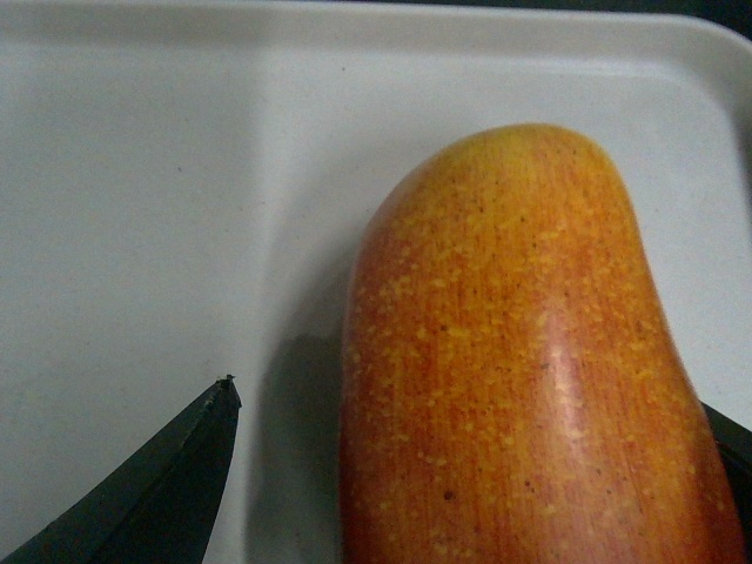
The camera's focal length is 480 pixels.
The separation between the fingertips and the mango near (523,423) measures 4.2 centimeters.
